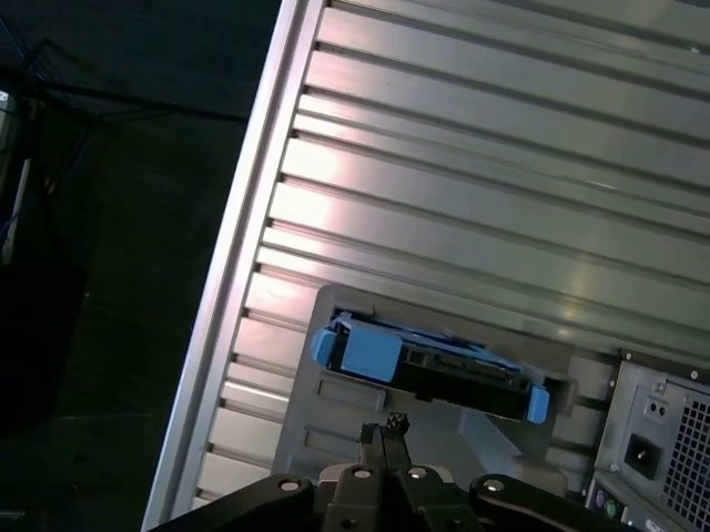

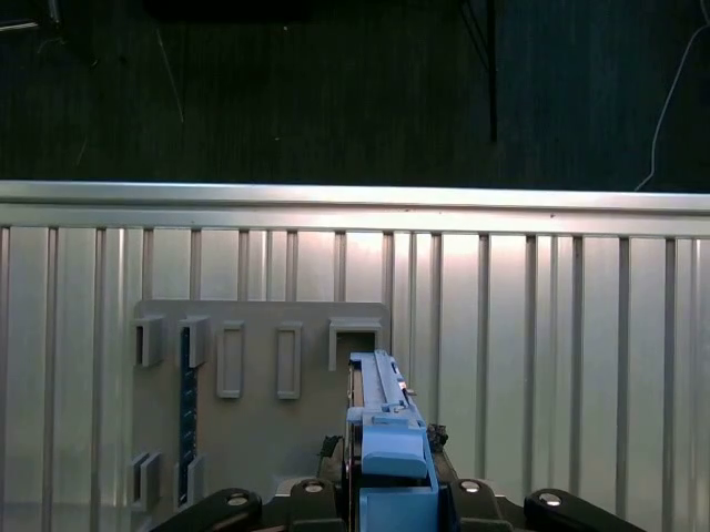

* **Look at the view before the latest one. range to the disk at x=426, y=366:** 0.217 metres
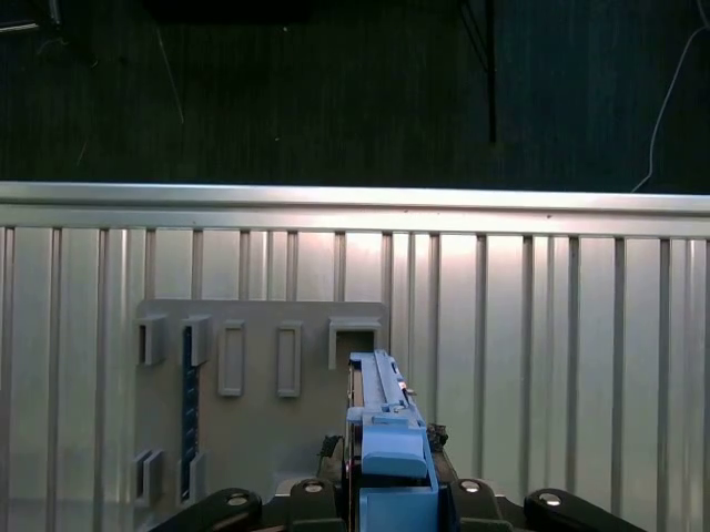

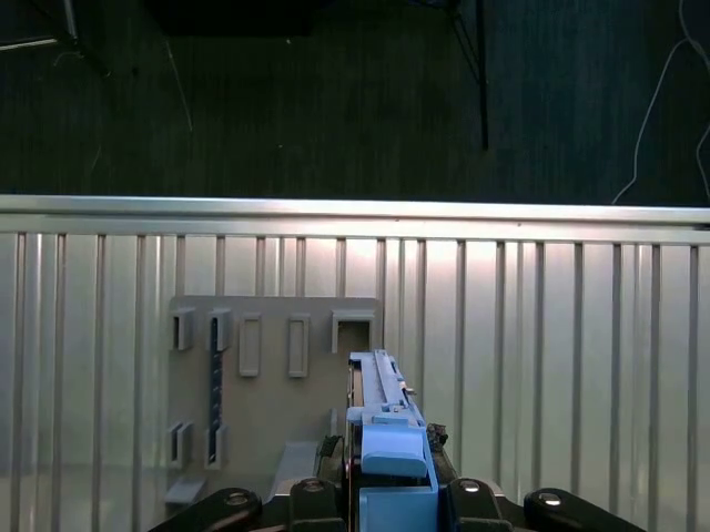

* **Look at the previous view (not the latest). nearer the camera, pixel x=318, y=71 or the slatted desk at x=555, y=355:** the slatted desk at x=555, y=355
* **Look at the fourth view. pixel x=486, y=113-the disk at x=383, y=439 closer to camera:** the disk at x=383, y=439
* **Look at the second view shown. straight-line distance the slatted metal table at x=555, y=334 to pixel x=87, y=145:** 1.269 metres
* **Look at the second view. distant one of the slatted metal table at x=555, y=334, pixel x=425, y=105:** pixel x=425, y=105
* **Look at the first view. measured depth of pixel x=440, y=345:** 0.260 metres
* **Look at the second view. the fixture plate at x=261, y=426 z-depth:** 0.350 metres
